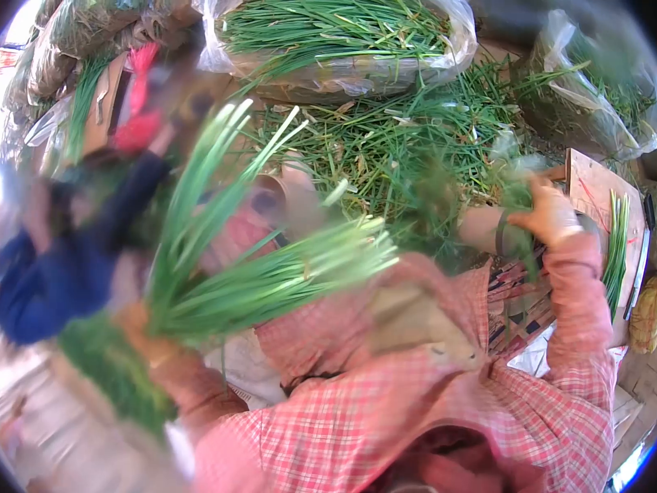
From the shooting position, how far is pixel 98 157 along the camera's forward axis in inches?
20.11

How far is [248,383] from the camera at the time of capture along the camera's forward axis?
0.841 metres

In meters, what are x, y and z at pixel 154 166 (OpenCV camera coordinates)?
(-0.538, -0.249, 0.617)

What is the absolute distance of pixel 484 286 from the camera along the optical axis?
362mm

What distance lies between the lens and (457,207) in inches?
21.03

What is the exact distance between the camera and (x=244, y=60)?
0.412 meters

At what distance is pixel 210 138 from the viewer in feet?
0.954

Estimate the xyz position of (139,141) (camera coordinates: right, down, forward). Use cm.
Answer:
(-59.9, -33.7, 58.3)

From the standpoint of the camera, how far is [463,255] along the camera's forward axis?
2.096ft

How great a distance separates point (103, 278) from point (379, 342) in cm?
78.8

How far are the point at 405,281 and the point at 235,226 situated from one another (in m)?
0.260

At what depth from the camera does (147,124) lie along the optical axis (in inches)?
22.77

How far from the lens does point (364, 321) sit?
33.0cm

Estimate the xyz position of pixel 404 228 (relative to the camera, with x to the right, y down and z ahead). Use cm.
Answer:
(19.2, -4.5, 61.9)
